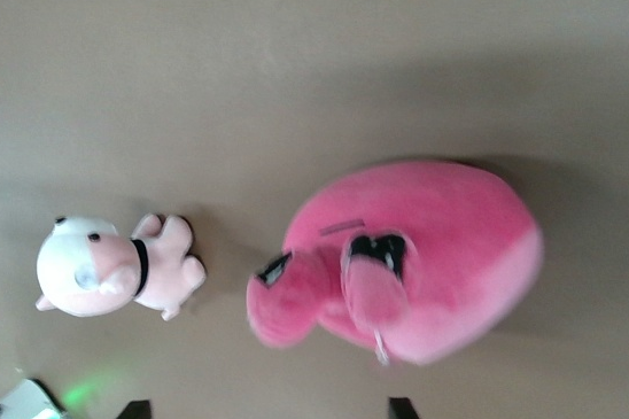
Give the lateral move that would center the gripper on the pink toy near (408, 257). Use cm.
right 6.8 cm

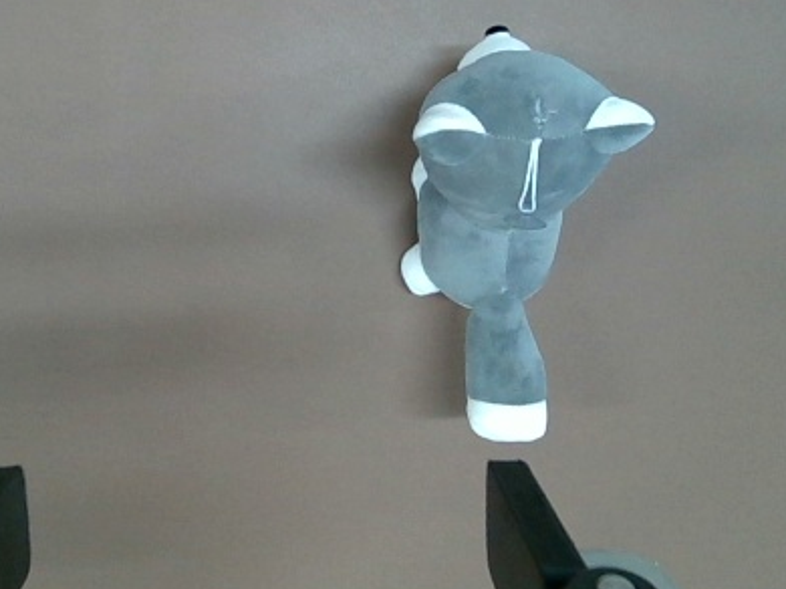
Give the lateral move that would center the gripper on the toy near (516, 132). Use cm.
right 13.3 cm

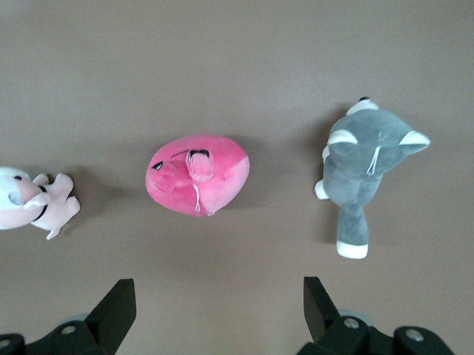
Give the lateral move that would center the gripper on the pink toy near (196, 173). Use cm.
left 4.6 cm

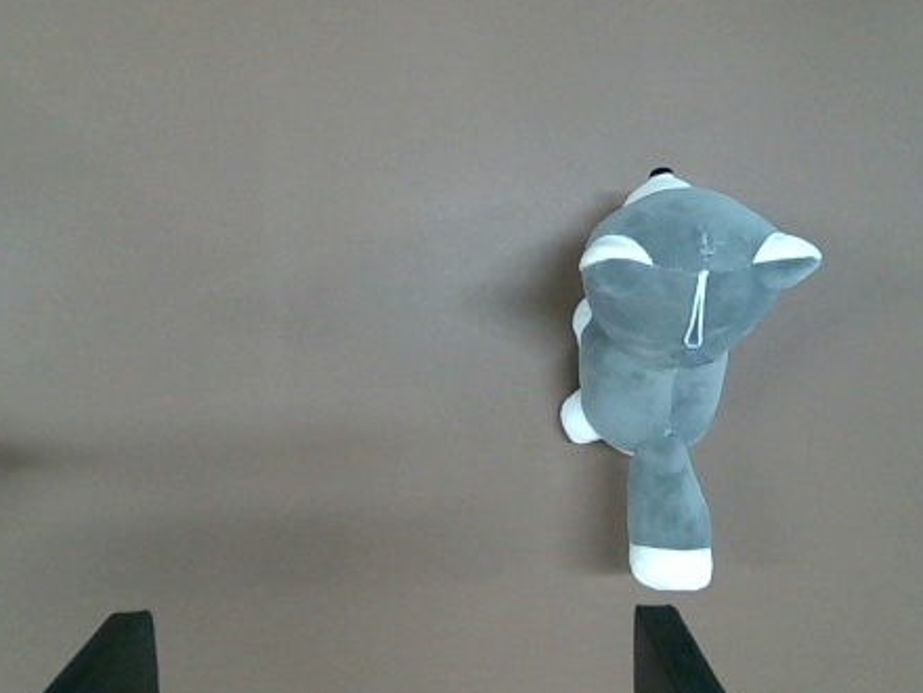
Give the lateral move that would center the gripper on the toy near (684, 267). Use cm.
right 14.9 cm

